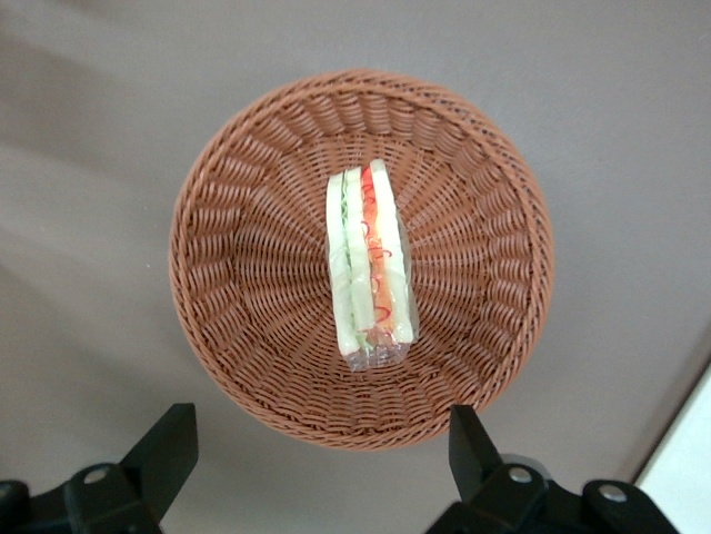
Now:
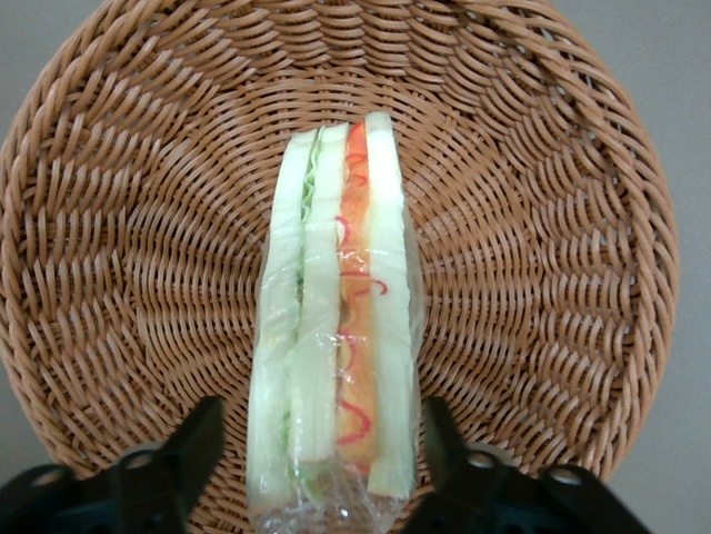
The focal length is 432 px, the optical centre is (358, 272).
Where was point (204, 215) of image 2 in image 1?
[281, 229]
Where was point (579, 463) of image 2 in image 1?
[514, 344]
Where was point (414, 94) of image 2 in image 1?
[396, 142]
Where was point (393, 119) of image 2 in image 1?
[386, 160]
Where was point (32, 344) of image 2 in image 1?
[196, 314]
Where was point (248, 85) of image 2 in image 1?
[298, 149]
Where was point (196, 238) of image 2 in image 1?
[277, 243]
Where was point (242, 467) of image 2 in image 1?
[319, 382]
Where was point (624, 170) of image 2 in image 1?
[512, 179]
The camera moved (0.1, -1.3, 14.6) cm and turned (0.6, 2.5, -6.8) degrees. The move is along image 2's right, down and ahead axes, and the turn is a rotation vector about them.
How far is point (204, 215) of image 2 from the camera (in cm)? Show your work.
Same point in image 1: (281, 229)
Lens distortion: small
Corrected for the turn = (281, 229) rotated by (-0.6, -2.5, 6.8) degrees = (267, 223)
Disparity in x = 267 − 204 = 63 px
Pixels from centre = 267 − 358 = -91 px
Depth = (focal length × move right − pixels from centre × move ahead) / disparity = (432 × 0.1 − (-91) × 14.6) / 63 = (43.2 − (-1328.6)) / 63 = 1371.8 / 63 = 21.8 cm
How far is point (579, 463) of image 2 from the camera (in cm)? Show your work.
Same point in image 1: (514, 344)
Lens distortion: small
Corrected for the turn = (514, 344) rotated by (-0.6, -2.5, 6.8) degrees = (484, 364)
Disparity in y = 364 − 463 = -99 px
Pixels from centre = 364 − 272 = 92 px
Depth = (focal length × move down − pixels from centre × move ahead) / disparity = (432 × (-1.3) − 92 × 14.6) / (-99) = (-561.6 − 1343.2) / (-99) = -1904.8 / (-99) = 19.2 cm
